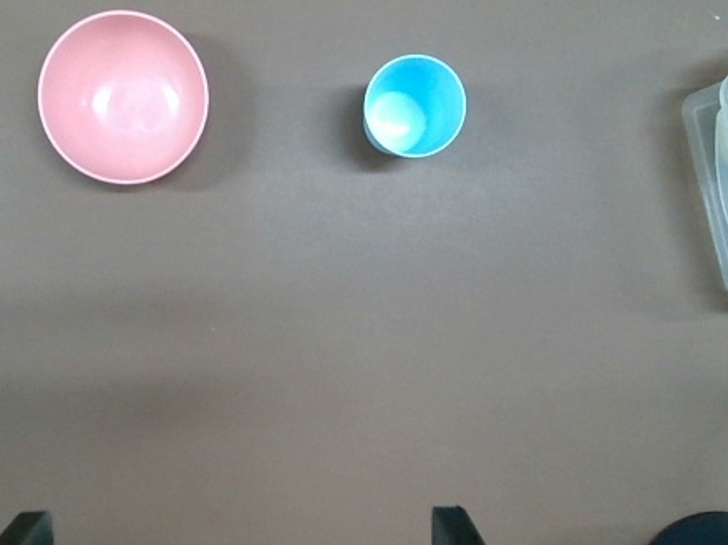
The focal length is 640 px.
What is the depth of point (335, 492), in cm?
59.2
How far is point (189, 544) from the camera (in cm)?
59.6
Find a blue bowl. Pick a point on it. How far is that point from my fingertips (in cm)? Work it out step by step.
Where the fingertips would meet: at (245, 516), depth ≈ 16.4 cm
Blue bowl: at (413, 96), depth ≈ 54.0 cm
Ahead = object depth - fingertip depth = 54.0 - 16.4 = 37.6 cm
Right of the fingertips ≈ 11.7 cm
Down from the fingertips ≈ -21.6 cm
Total distance = √(ahead² + right² + down²) = √(37.6² + 11.7² + (-21.6)²) = 44.9 cm
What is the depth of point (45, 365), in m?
0.576
